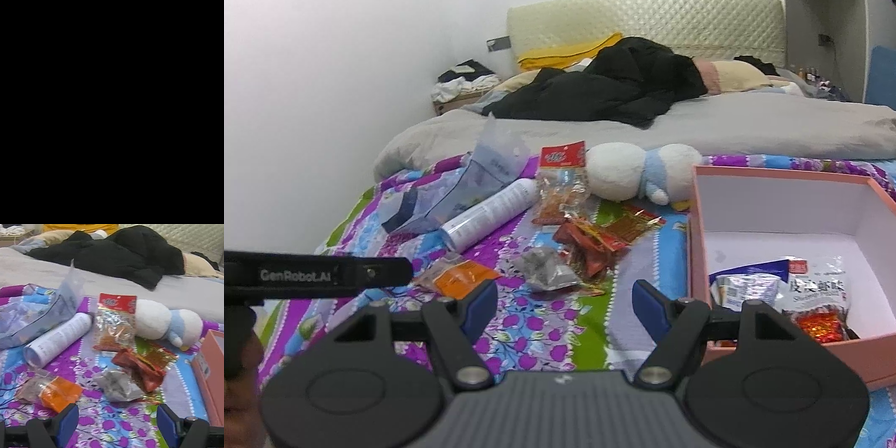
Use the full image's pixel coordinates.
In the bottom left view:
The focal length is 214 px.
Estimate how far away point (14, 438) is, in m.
0.084
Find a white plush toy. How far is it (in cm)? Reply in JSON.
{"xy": [164, 321], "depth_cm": 54.2}
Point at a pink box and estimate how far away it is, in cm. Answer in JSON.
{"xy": [218, 379], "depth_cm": 41.9}
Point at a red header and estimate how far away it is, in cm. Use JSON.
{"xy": [117, 303], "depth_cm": 55.1}
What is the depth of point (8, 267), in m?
0.641
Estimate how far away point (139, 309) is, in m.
0.537
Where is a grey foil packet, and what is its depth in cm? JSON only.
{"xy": [118, 386], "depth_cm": 43.4}
